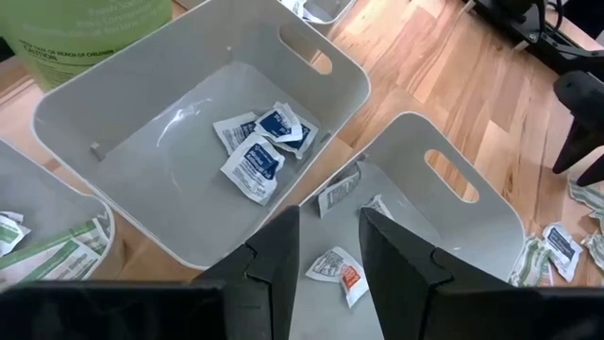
Query: Looking from the bottom of the picture upward, is the pale green wipes canister at pixel 61,33 seen later than the green-white strip at pixel 25,253?
Result: Yes
Query: If you slide a sheet of paper up over the printed photo from its bottom edge, which of the green-white strip at pixel 25,253 or the pale green wipes canister at pixel 61,33 gets hidden first?
Result: The green-white strip
Query: Which side should I shove the green-white strip at pixel 25,253 from, right or left, so it slides out of the frame across the closer side edge?
Result: Right
